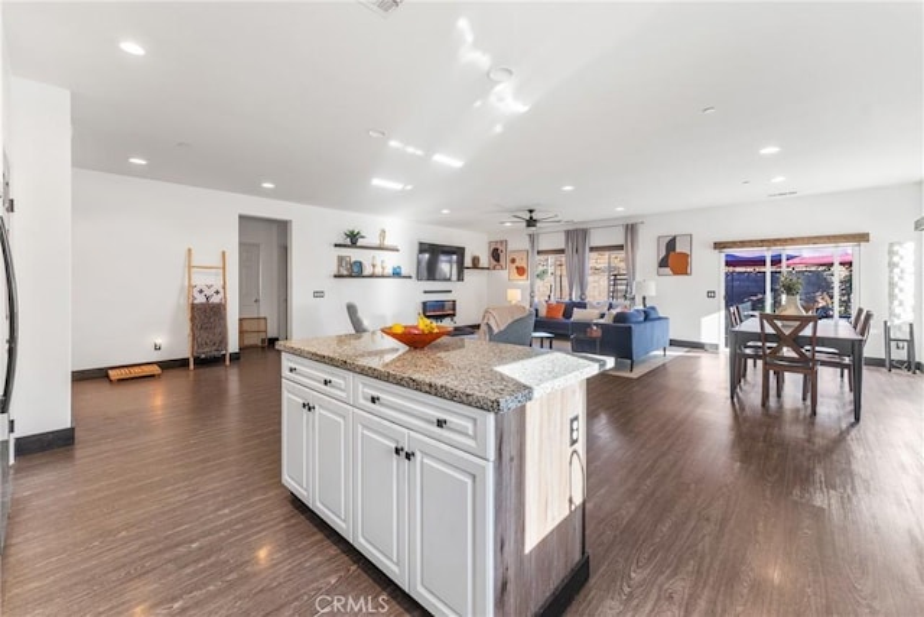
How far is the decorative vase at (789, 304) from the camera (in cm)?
447.3
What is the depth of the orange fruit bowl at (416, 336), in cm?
223.0
